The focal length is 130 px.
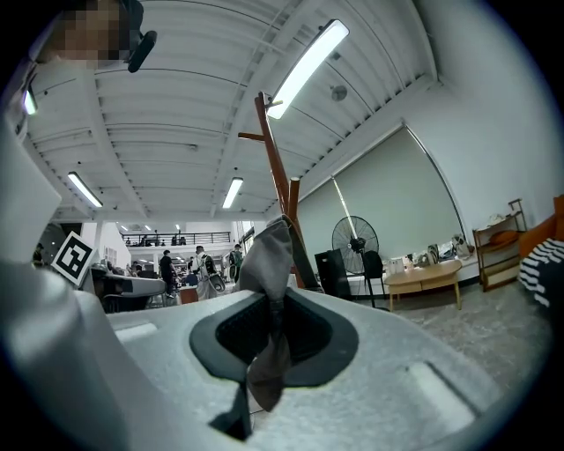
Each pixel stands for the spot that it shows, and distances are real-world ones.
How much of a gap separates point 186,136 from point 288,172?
6.702ft

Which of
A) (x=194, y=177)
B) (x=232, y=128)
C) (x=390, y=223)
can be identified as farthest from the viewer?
(x=194, y=177)

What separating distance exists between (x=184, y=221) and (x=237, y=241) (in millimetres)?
1719

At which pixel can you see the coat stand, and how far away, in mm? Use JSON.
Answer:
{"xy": [274, 151], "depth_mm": 335}

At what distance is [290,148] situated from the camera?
7.168 feet

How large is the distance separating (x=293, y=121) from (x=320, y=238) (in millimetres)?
2428

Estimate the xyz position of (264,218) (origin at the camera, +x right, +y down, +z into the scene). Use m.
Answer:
(-0.556, -0.192, 4.644)

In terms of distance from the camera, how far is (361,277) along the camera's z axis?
2.04m

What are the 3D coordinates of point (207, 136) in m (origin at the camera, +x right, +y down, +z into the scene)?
(-1.041, -1.248, 1.559)

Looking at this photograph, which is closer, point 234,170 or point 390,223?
point 390,223

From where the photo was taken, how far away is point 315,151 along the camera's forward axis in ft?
7.70

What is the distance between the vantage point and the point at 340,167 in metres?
2.39

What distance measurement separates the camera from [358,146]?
6.526 ft

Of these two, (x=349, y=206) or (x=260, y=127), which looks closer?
(x=260, y=127)

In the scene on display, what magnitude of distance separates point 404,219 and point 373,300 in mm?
1324

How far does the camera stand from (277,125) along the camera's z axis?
1687 millimetres

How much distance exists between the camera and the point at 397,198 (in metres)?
1.72

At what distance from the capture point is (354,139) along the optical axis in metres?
2.01
